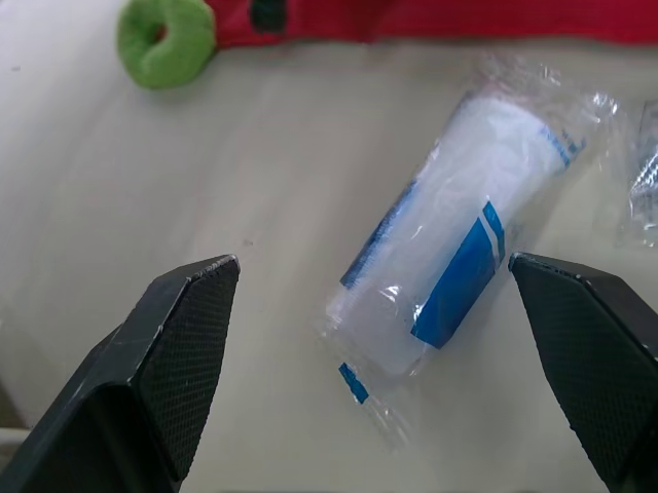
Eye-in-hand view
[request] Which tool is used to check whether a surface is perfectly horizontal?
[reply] A spirit level
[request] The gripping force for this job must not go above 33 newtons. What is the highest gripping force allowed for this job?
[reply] The highest gripping force allowed is 33 newtons.
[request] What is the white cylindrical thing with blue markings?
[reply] A roll of bandage in clear plastic
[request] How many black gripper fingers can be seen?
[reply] There are two black gripper fingers.
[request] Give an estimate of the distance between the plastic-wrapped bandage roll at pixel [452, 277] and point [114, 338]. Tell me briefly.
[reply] 9.0 cm
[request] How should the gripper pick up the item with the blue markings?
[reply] Close gently around its middle so the thin plastic wrapping doesn't tear.
